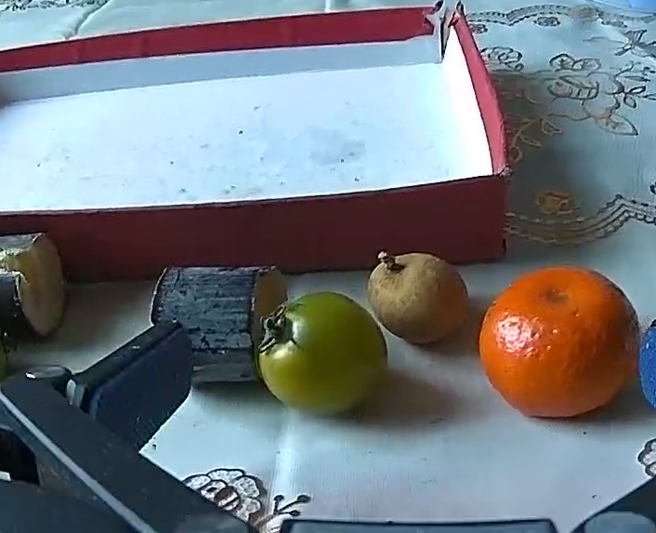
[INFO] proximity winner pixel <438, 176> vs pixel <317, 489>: Pixel <317, 489>.
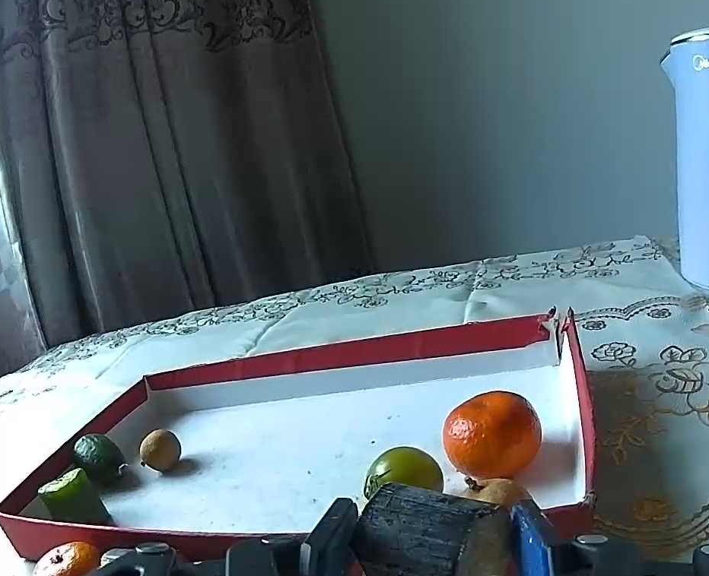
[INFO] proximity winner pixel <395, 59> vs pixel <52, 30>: Pixel <52, 30>.
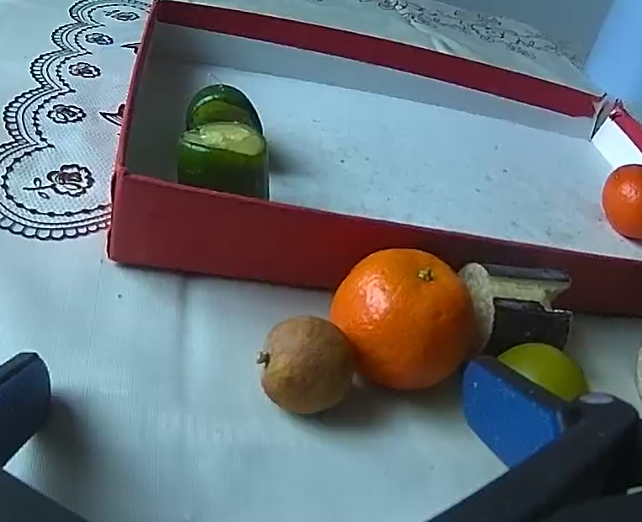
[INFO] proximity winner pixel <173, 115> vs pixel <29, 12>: Pixel <173, 115>.
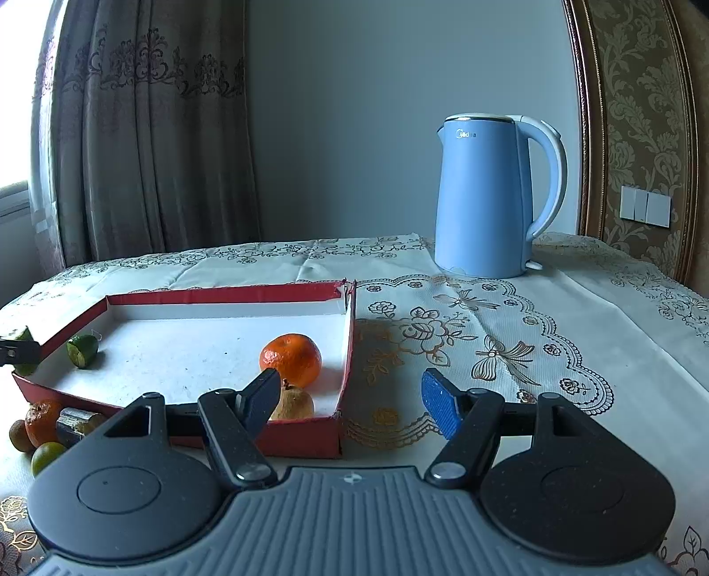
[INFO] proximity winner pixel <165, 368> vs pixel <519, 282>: Pixel <165, 368>.
